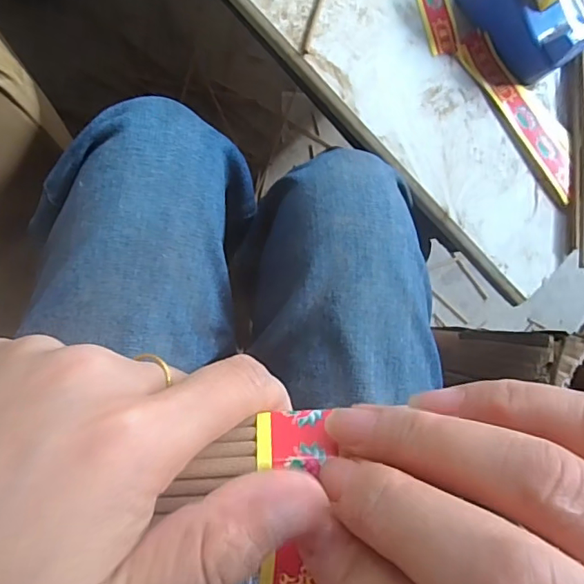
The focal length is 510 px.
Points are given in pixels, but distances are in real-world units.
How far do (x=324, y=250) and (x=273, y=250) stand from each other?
0.193 ft

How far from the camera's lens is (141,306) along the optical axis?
12.80 inches

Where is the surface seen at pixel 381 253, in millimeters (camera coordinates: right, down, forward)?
(59, -27, 341)

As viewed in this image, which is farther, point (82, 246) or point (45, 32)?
point (45, 32)

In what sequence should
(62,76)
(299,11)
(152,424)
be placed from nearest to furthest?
1. (152,424)
2. (299,11)
3. (62,76)

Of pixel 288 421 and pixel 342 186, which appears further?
pixel 342 186

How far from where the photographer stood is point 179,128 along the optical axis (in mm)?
330

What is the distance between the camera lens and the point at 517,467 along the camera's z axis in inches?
4.27

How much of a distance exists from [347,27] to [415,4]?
0.194 feet

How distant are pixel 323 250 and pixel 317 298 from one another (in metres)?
0.03

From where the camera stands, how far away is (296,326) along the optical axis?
0.35 metres

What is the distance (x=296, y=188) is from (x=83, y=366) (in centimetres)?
25.1

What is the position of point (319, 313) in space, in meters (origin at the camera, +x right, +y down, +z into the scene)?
(0.018, 0.013, 0.343)

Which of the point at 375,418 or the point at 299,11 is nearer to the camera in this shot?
the point at 375,418

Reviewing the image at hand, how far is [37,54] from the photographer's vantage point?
73.9 centimetres

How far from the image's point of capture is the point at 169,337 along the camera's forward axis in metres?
0.34

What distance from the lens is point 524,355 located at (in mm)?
428

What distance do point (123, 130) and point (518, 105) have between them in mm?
299

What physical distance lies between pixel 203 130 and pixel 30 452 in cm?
27.9

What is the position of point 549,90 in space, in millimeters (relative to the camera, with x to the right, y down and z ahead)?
(204, -160, 396)

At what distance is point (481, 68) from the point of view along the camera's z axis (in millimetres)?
387

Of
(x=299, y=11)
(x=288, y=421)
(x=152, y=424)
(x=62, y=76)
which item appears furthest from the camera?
(x=62, y=76)

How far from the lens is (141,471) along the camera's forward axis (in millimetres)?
118
